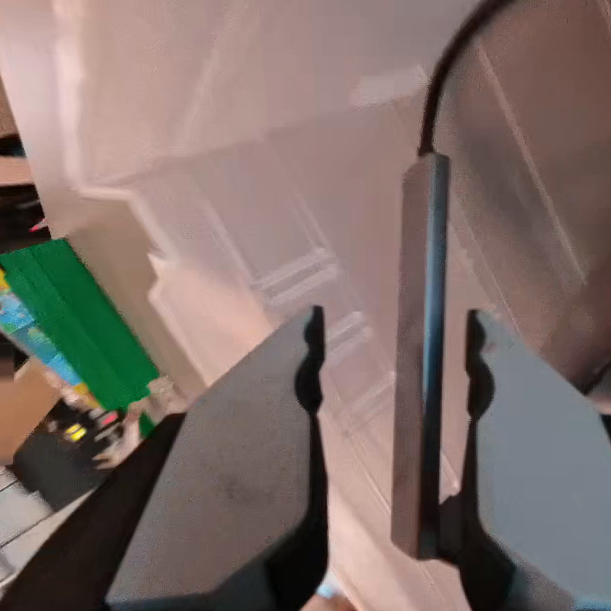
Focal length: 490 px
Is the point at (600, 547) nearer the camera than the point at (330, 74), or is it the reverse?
the point at (600, 547)

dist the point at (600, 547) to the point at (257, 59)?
23.1 cm

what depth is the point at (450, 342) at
20.7 cm

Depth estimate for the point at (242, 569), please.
6.5 cm

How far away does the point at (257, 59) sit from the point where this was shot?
23.5 cm

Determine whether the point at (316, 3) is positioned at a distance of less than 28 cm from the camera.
yes

